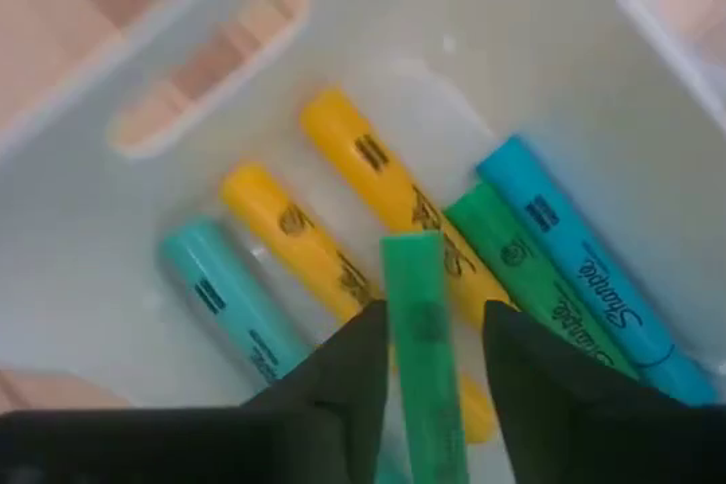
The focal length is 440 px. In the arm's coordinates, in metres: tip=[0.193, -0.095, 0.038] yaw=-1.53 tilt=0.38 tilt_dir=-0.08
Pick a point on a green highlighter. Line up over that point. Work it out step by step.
Green highlighter: at (418, 291)
Going straight down, the gripper lands at: (432, 311)
Offset right in the picture ≈ -0.004 m
Offset up in the picture ≈ 0.005 m
Picture right, in the arm's axes = (cos(yaw), sin(yaw)) = (cos(-1.53), sin(-1.53)) = (0.041, -0.999)
Picture up, in the arm's axes = (-sin(yaw), cos(yaw)) = (0.999, 0.041)
Move = offset right × picture right + offset up × picture up = -0.004 × (0.041, -0.999) + 0.005 × (0.999, 0.041) = (0.005, 0.004) m
Goal = tip + move = (0.193, -0.095) + (0.005, 0.004) = (0.198, -0.091) m
Length of the move = √(0.005² + 0.004²) = 0.006 m
Lined up before the move (within 0.02 m)? 0.006 < 0.02, so yes
